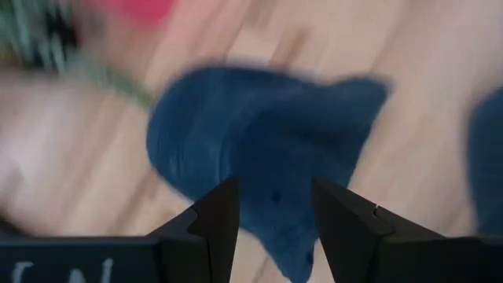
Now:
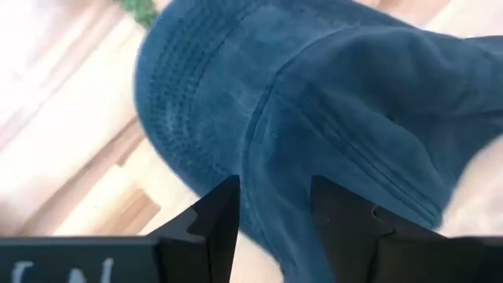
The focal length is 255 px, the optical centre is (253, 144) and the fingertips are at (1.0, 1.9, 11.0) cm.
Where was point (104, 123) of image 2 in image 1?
[132, 175]
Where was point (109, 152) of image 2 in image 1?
[142, 192]
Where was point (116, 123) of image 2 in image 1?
[140, 174]
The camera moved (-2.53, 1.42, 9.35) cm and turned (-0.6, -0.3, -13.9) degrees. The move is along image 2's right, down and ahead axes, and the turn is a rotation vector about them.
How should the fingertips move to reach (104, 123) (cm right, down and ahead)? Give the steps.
Match in image 1: (132, 175)
Lens distortion: small
Without the rotation = (132, 175) rotated by (0.6, 0.3, 13.9) degrees = (130, 143)
Parallax in x = 130 − 104 = 26 px
Pixels from centre = 130 − 253 = -123 px
Depth = (focal length × move right − pixels from centre × move ahead) ÷ parallax = (255 × (-2.53) − (-123) × 9.35) ÷ 26 = (-645.15 − (-1150.05)) ÷ 26 = 504.9 ÷ 26 = 19.4 cm
Right of the camera ≈ -11.5 cm
Down from the camera ≈ -1.6 cm
From the fingertips = (right, down, depth) − fingertips = (-11.5, -1.6, 19.4) − (1.0, 1.9, 11.0) = (-12.5, -3.5, 8.4) cm
Would the fingertips close on that exact spot? no
